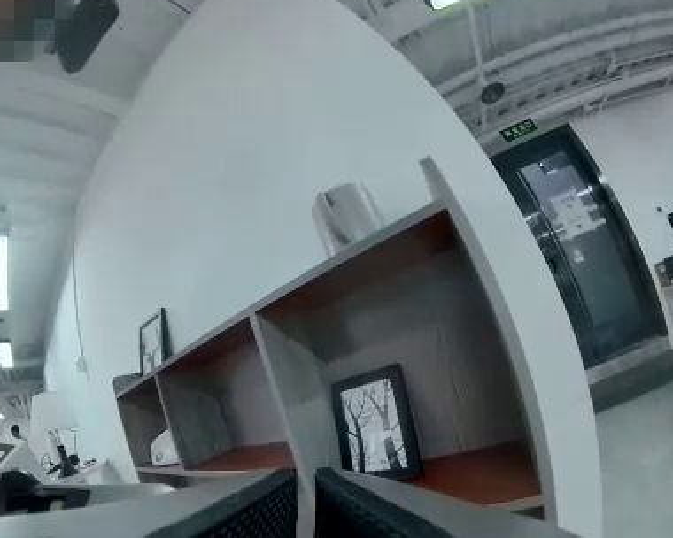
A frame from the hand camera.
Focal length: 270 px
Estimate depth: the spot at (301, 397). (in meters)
0.329
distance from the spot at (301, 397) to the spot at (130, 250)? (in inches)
36.3
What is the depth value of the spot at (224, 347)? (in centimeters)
45.3
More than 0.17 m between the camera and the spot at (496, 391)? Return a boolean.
True
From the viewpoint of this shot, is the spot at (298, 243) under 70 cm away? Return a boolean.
True
